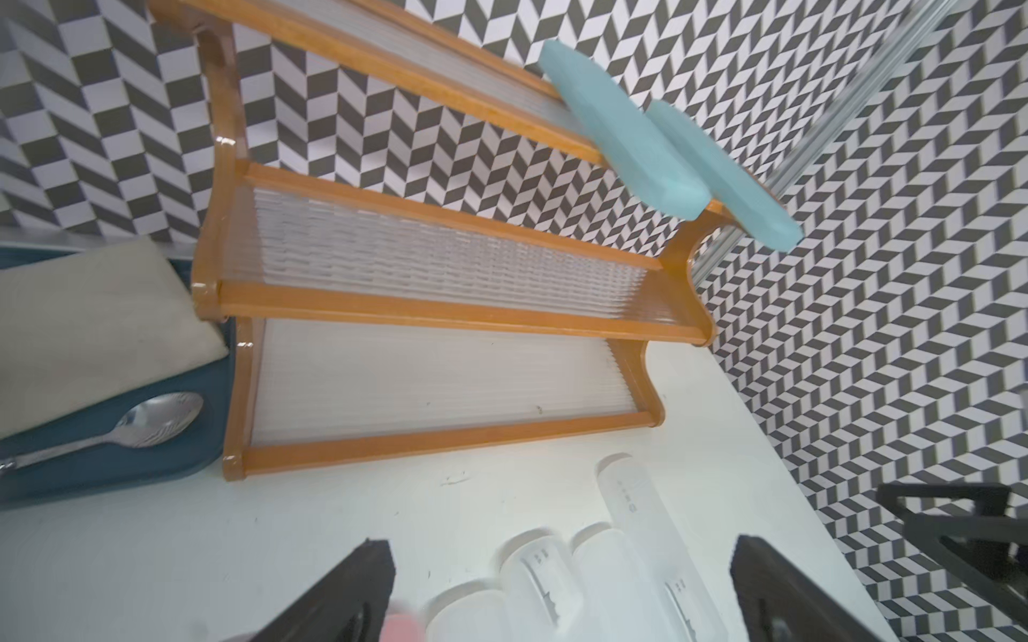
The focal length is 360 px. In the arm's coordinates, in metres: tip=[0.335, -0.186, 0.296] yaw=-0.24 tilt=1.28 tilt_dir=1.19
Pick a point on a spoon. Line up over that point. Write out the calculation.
Spoon: pixel (140, 423)
Going straight down, the gripper lands: below the image
Gap right in the image ≈ -0.220 m
Gap up in the image ≈ 0.121 m
Image right, in the arm's axes = (cos(yaw), sin(yaw)) = (cos(-0.24), sin(-0.24)) = (0.971, -0.238)
Image up, in the arm's axes = (-sin(yaw), cos(yaw)) = (0.238, 0.971)
Move = gap right × image right + gap up × image up = -0.220 × (0.971, -0.238) + 0.121 × (0.238, 0.971) = (-0.185, 0.170) m
New position = tip + move = (0.335, -0.186) + (-0.185, 0.170) = (0.150, -0.016) m
Distance to move = √((-0.185)² + 0.170²) = 0.251 m
Lined up before moving (within 0.02 m)? 0.251 ≥ 0.02, so no
